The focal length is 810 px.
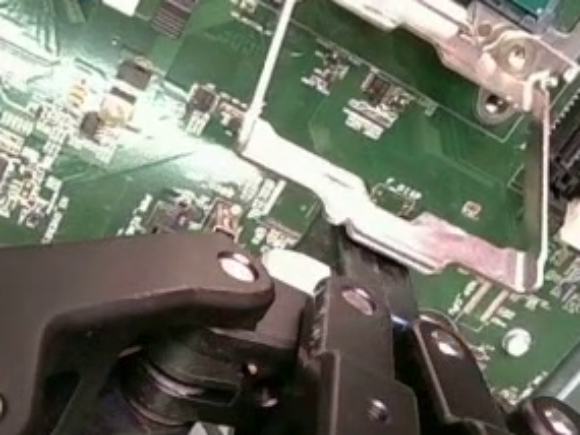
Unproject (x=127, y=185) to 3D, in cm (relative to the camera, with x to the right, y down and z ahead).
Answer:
(-4.0, -0.7, 20.0)

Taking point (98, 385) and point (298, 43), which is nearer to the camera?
point (98, 385)

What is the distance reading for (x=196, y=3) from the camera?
18.2 cm

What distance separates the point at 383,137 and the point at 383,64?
0.69 inches

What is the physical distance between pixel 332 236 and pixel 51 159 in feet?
0.261

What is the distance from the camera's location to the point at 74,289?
92 millimetres

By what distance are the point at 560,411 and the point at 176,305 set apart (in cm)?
6.5

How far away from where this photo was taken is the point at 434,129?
0.195 m

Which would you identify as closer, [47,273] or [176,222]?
[47,273]

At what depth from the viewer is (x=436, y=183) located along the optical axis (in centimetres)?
20.1

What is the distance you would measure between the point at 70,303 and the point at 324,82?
113 mm

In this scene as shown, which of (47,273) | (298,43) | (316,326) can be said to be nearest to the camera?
(47,273)

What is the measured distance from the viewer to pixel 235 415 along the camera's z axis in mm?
112

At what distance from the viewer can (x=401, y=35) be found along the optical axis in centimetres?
18.5

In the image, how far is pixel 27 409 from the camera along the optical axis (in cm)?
7.2

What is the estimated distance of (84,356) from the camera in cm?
9.3

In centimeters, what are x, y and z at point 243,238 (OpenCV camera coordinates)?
(-1.2, 0.6, 20.7)

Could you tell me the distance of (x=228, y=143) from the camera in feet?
0.642

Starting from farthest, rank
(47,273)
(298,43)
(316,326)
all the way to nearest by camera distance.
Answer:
1. (298,43)
2. (316,326)
3. (47,273)

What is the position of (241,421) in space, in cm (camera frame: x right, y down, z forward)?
(-0.7, 2.9, 11.3)

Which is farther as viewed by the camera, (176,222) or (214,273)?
(176,222)

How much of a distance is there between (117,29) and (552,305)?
0.132 m

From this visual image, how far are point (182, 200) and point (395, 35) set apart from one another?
6.5cm
